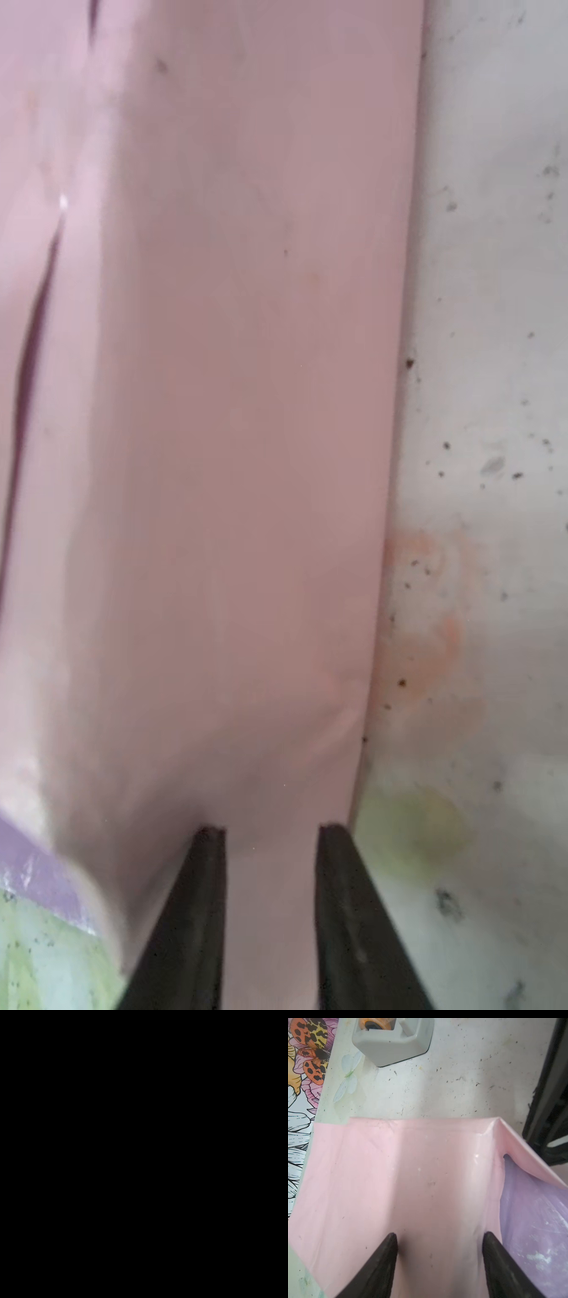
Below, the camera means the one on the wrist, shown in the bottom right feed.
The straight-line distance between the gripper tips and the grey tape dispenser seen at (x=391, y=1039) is 24 centimeters.
